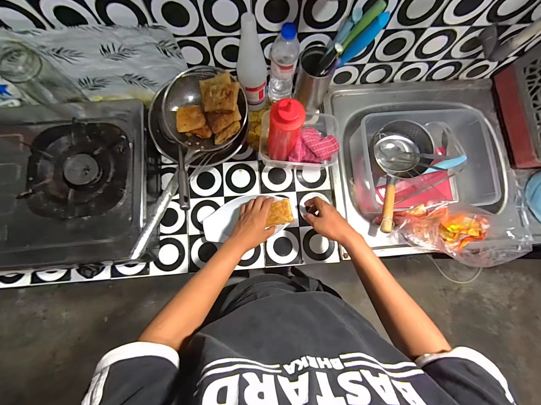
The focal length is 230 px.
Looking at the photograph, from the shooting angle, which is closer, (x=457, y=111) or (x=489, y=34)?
(x=489, y=34)

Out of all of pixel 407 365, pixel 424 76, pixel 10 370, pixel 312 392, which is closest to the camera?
pixel 312 392

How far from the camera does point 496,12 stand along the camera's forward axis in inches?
18.92

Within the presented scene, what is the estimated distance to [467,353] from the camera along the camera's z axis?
0.314 meters

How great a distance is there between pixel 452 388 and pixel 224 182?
1.900ft

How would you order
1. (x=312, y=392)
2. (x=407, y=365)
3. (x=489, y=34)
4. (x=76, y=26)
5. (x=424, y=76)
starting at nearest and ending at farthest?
(x=312, y=392) → (x=407, y=365) → (x=76, y=26) → (x=489, y=34) → (x=424, y=76)

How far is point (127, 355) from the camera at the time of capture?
0.272m

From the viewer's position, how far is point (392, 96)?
0.683 meters

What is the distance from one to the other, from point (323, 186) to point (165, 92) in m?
0.475

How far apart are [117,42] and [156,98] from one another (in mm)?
125

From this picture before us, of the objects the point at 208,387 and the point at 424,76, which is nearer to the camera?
the point at 208,387

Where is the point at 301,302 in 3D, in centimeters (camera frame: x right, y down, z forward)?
(5.0, 16.1, 36.9)

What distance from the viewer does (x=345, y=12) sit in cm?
47.1

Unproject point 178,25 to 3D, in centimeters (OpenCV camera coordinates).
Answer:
(-18.7, -36.2, 47.2)

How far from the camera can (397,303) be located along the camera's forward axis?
1.286 feet

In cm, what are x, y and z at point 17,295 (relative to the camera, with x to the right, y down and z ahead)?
(-132.0, 48.6, 120.6)

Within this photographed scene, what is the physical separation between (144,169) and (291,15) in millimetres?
455

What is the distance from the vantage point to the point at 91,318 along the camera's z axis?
127.9cm

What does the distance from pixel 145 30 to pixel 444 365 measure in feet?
2.478

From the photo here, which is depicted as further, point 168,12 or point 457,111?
point 457,111

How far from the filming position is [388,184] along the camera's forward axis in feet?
2.057

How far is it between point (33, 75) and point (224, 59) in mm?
414

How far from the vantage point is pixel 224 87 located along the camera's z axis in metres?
0.550
